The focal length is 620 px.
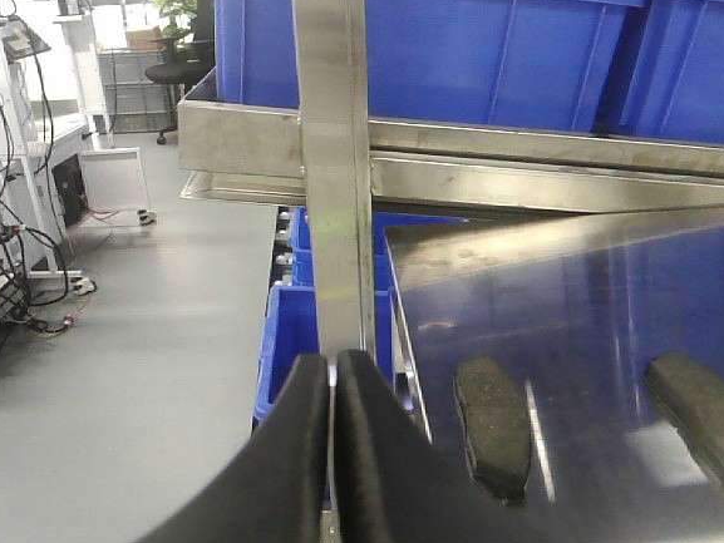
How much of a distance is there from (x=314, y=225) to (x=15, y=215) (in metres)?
1.81

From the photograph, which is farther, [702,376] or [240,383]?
[240,383]

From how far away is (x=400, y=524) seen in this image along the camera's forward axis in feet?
0.22

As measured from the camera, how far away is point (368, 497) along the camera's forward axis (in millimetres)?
76

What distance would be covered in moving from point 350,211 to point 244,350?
1.34 m

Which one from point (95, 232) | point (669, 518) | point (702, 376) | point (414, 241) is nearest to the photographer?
point (669, 518)

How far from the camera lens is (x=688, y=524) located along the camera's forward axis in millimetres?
291

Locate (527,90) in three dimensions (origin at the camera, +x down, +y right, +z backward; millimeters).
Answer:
(-207, 189, -710)

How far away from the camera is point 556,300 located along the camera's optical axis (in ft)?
1.59

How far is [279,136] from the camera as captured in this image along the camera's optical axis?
60.8cm

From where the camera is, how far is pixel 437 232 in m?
0.61

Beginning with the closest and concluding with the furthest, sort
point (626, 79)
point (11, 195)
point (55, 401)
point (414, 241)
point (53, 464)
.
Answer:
point (414, 241) < point (626, 79) < point (53, 464) < point (55, 401) < point (11, 195)

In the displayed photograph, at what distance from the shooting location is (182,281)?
2292mm

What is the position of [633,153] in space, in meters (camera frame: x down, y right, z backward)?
(-0.125, 0.285, -0.664)

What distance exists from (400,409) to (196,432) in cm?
155.0

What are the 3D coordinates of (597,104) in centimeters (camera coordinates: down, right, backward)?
(-20.3, 28.6, -75.9)

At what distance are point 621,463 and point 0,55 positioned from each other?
85.95 inches

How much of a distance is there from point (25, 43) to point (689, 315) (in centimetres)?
231.1

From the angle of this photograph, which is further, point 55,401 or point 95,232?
point 95,232

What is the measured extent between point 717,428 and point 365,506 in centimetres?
32.5

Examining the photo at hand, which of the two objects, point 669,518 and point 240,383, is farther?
point 240,383

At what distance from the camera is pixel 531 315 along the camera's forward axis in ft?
1.53

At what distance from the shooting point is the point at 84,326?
79.17 inches
